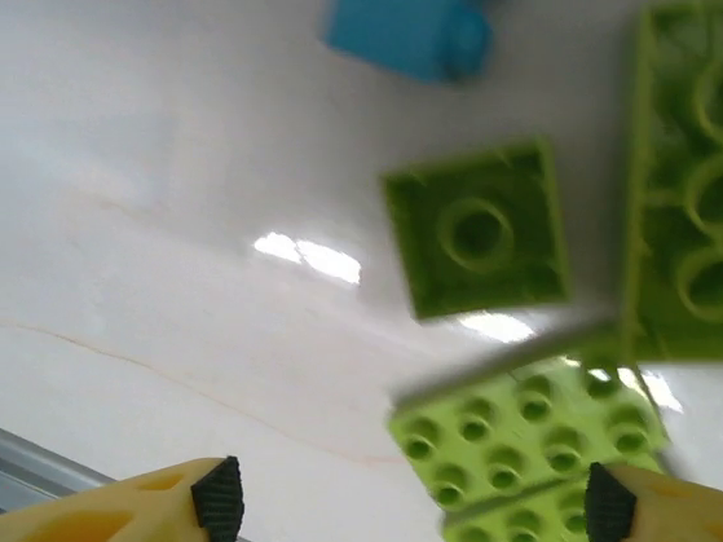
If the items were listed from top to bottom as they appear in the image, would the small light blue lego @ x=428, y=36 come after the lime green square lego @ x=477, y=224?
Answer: no
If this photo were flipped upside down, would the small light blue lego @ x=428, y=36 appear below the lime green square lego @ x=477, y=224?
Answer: yes
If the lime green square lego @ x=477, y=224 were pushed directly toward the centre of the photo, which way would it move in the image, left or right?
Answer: left
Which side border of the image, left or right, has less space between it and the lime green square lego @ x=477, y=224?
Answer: right
